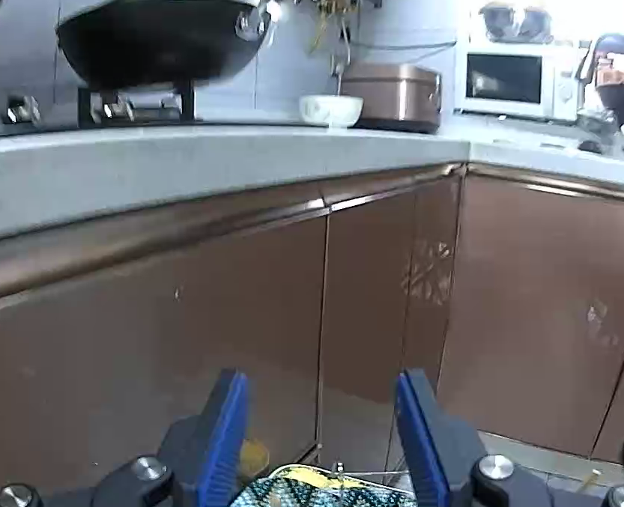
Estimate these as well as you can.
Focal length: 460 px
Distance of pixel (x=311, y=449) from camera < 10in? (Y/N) N.
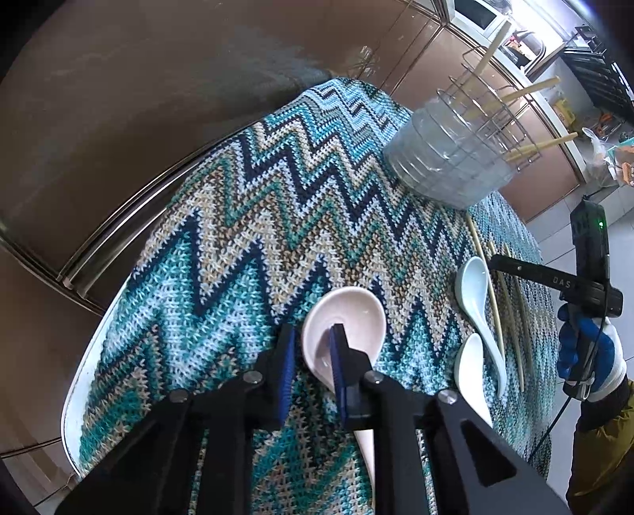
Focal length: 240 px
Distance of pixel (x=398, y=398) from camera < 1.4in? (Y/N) N.
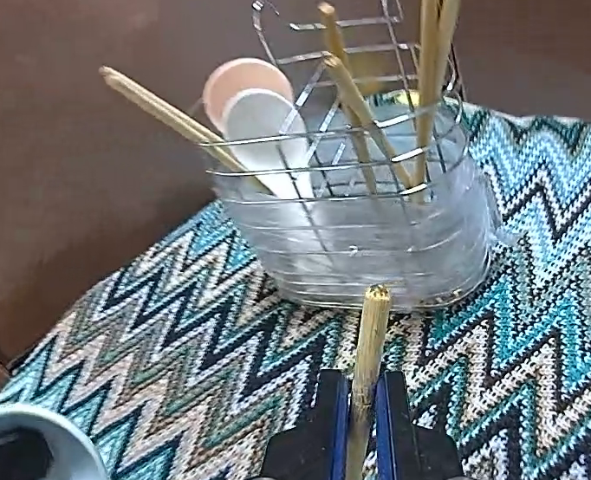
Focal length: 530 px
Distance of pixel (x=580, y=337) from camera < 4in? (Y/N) N.
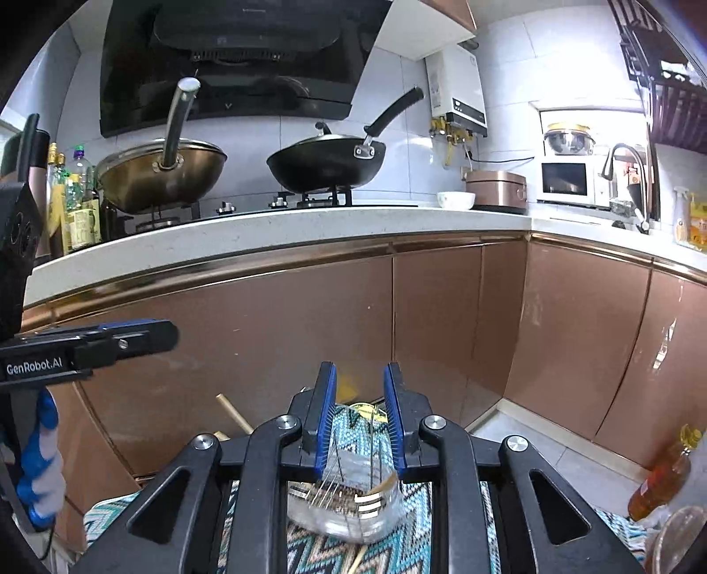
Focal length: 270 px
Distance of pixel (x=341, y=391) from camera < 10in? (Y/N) N.
